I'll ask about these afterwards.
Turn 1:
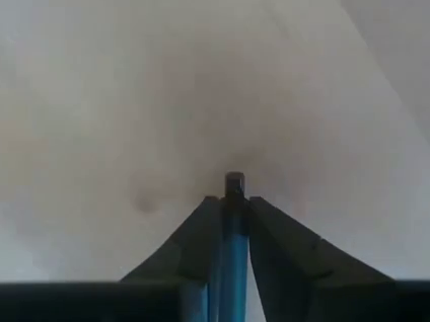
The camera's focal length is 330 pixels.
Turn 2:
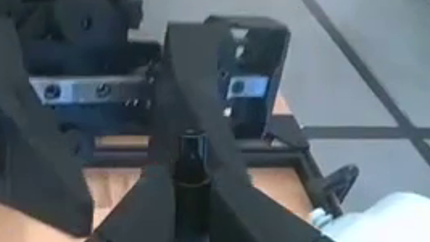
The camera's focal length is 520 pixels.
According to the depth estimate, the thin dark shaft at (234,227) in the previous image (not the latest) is 4.0 in from the camera.
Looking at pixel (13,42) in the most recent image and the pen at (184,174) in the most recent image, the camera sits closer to the pen at (184,174) in the most recent image.
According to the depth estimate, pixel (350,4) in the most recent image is 129.9 in from the camera.
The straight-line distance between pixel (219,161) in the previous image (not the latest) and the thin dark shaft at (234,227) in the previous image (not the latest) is 0.9 in.
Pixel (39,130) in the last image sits 5.4 in from the camera.
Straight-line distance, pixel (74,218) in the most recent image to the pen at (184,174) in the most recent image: 1.7 in.
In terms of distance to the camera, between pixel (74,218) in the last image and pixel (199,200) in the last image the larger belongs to pixel (74,218) in the last image.
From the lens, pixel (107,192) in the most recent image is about 22.7 in away.
